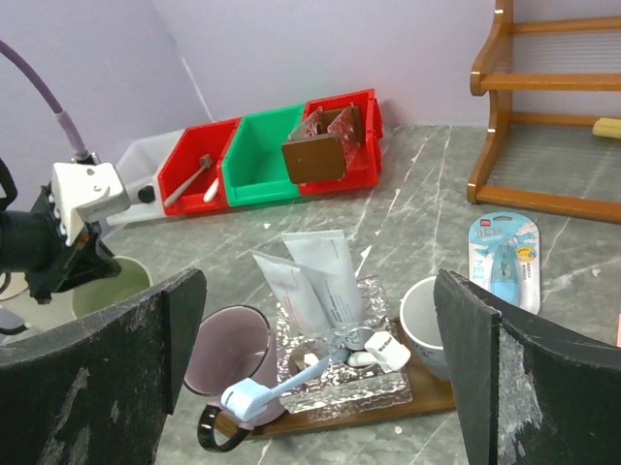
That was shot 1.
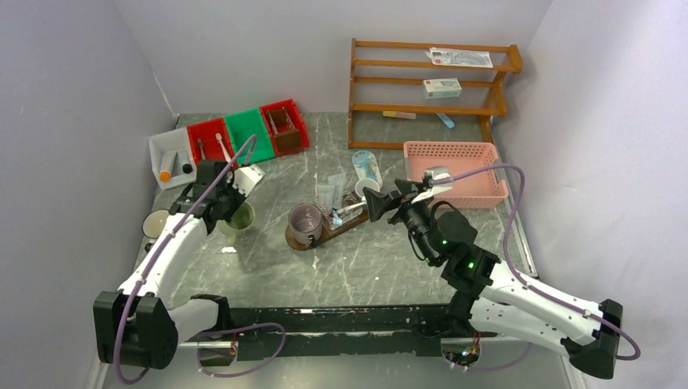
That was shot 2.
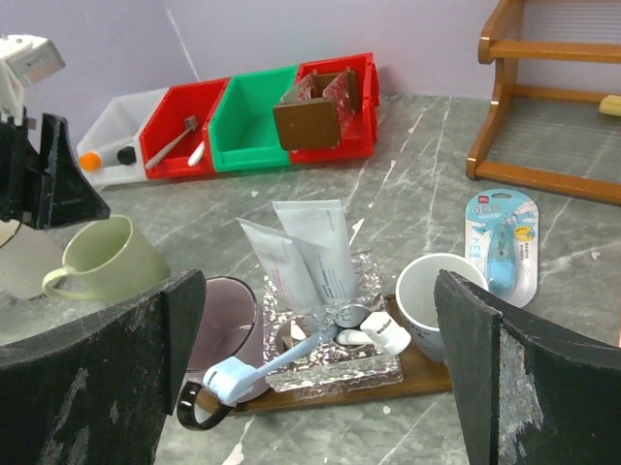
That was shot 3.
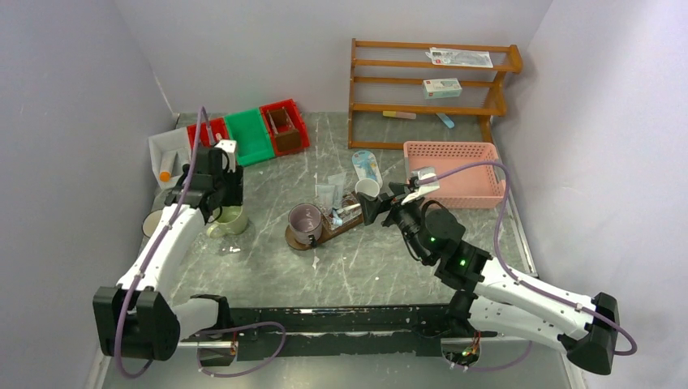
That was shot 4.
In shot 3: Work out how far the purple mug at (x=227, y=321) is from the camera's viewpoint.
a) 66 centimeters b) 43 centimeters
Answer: b
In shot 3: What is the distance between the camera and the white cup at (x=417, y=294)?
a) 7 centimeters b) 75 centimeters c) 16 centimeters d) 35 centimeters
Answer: d
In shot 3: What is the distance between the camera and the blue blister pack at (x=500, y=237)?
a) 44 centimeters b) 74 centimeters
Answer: a
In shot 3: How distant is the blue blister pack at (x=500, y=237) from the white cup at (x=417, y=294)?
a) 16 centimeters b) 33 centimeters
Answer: a
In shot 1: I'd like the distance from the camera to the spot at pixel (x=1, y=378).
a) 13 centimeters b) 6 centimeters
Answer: b
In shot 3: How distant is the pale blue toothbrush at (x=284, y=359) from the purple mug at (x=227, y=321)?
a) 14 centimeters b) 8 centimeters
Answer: a
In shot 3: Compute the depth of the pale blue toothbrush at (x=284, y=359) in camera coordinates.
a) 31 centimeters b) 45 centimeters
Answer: a
